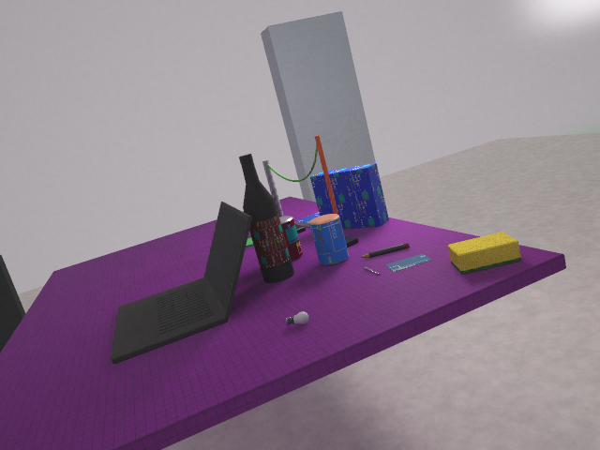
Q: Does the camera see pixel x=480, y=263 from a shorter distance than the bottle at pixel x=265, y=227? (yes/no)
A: Yes.
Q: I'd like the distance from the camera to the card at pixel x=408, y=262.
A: The distance from the camera to the card at pixel x=408, y=262 is 1017 mm.
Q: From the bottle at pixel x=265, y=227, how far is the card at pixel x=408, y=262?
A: The real-world distance between the bottle at pixel x=265, y=227 and the card at pixel x=408, y=262 is approximately 325 mm.
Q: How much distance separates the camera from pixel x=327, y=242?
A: In camera coordinates, pixel x=327, y=242 has a depth of 1114 mm.
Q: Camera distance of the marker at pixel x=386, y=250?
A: The marker at pixel x=386, y=250 appears at a camera distance of 1107 mm.
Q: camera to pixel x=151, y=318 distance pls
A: The estimated depth of pixel x=151, y=318 from the camera is 1061 mm.
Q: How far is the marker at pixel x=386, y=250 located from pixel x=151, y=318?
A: From the marker at pixel x=386, y=250 to pixel x=151, y=318 it is 554 mm.
